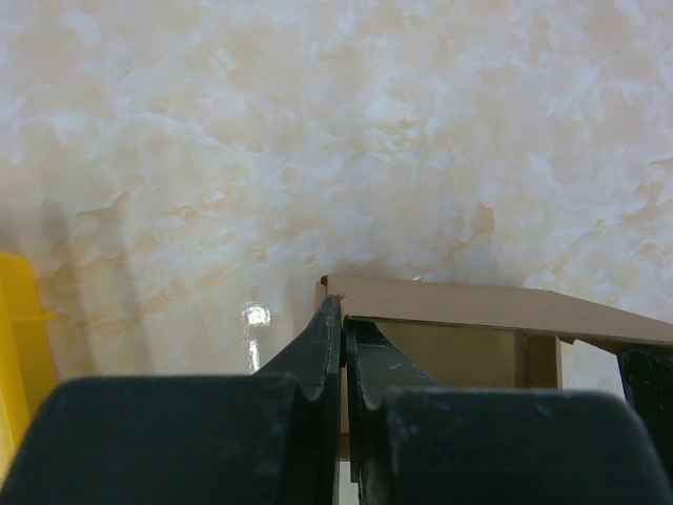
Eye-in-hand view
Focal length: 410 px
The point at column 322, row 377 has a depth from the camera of 7.7 centimeters.
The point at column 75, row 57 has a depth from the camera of 22.9 centimeters.
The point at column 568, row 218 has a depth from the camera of 25.6 centimeters.
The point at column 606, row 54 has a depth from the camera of 27.2 centimeters.
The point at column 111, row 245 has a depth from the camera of 22.1 centimeters.
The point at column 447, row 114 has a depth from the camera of 25.3 centimeters.
